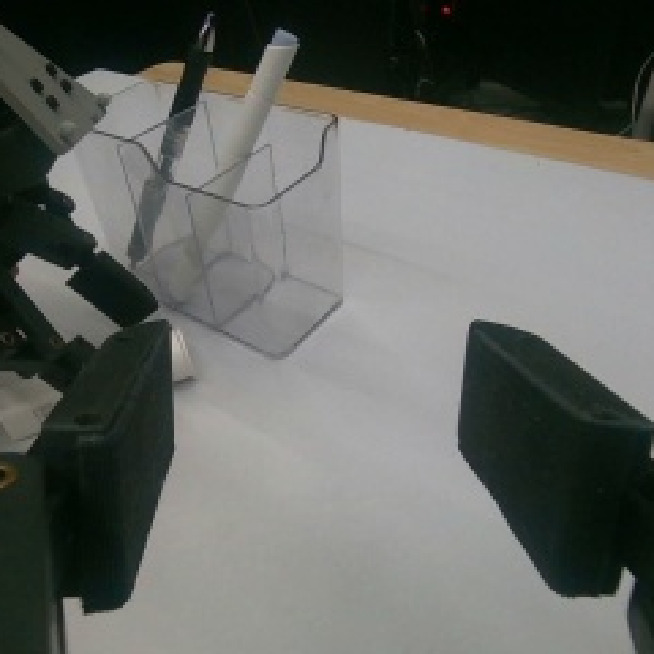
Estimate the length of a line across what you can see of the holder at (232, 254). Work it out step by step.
Physical size ≈ 12.9 cm
Edge pixels: (93, 198), (338, 241)
Size in the image = sqrt((338 - 93)^2 + (241 - 198)^2) = 249 px
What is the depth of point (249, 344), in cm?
30.2
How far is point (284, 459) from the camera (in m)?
0.249
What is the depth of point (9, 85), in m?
0.204
